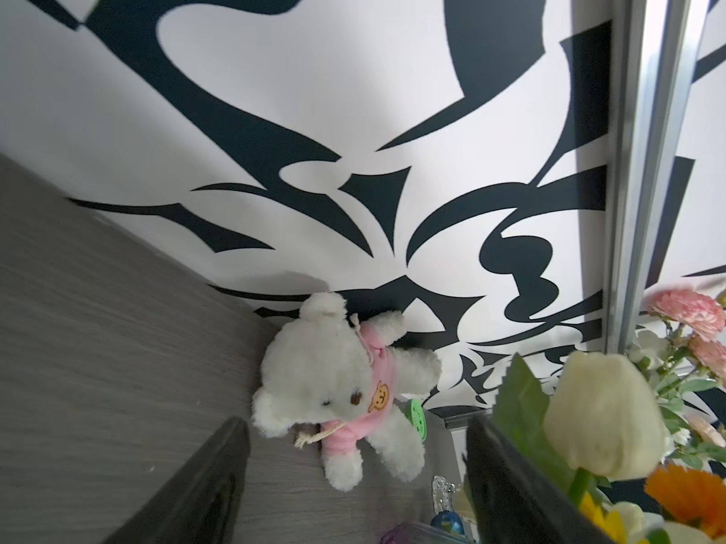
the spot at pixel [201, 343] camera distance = 0.292 meters
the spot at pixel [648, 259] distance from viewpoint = 0.336 meters
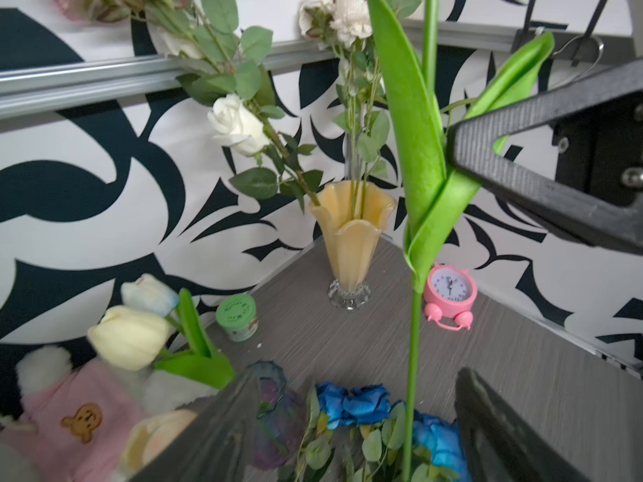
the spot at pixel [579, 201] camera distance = 0.084 meters
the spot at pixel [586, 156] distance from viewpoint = 0.096 meters
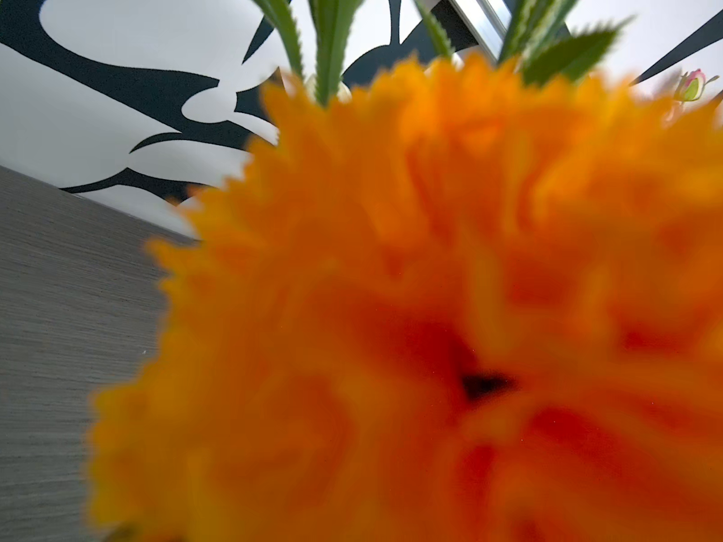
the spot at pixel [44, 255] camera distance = 0.284 meters
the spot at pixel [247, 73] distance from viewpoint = 0.302 meters
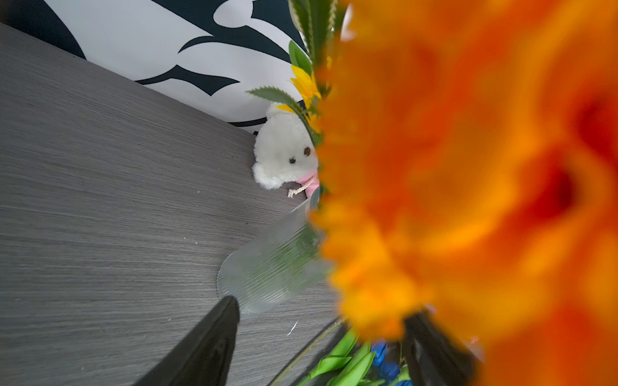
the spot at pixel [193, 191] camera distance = 0.325 meters
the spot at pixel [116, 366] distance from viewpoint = 0.206 meters
